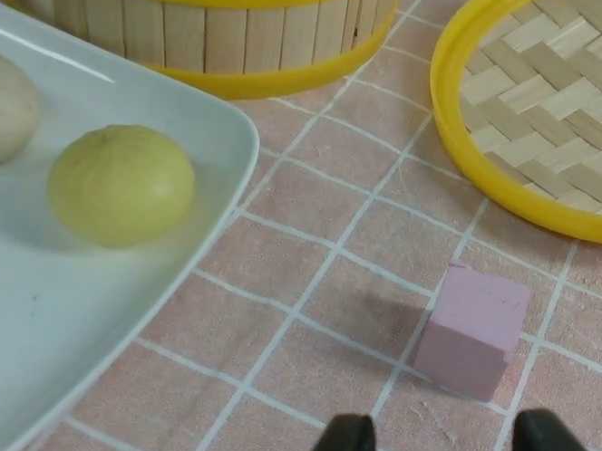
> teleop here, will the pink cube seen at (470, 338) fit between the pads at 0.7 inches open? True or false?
False
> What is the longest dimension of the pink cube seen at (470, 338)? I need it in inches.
1.9 inches
